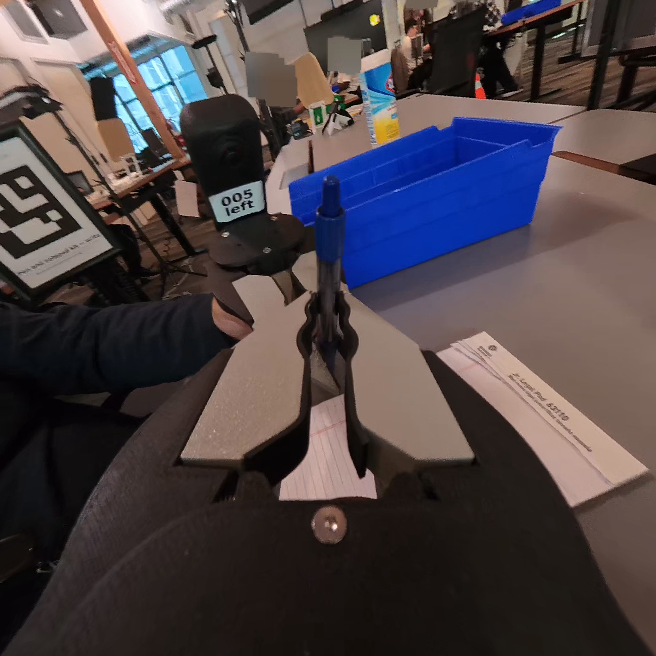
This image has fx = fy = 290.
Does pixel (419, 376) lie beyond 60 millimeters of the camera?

yes

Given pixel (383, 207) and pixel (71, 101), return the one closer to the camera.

pixel (383, 207)

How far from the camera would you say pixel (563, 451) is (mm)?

approximately 177 millimeters

